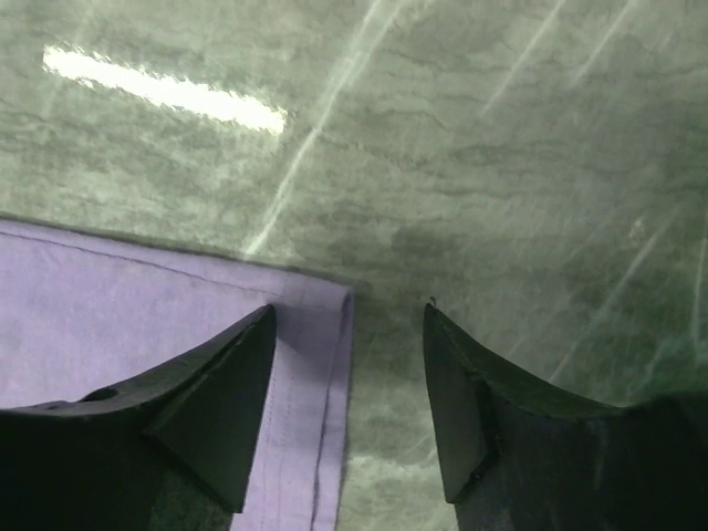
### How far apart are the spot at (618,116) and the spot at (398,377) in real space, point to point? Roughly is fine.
11 cm

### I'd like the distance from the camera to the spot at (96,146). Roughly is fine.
14 cm

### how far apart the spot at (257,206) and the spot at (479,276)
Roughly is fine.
8 cm

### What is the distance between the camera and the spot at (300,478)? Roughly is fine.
17 cm

